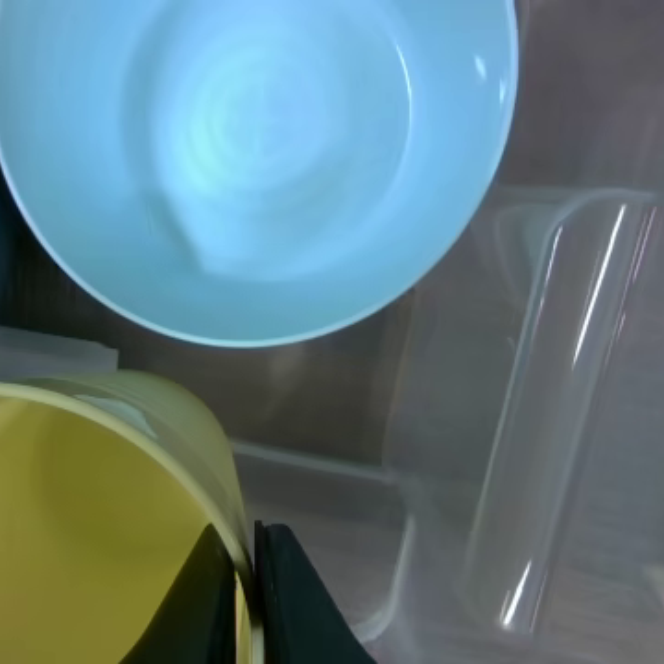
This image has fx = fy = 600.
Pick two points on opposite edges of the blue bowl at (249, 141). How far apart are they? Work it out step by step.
True size ≈ 11.2 cm
Opposite edges: (6, 173), (493, 173)
Apparent size = 493 − 6 = 487 px
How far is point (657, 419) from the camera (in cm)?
20.4
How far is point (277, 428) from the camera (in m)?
0.22
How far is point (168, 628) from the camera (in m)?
0.06
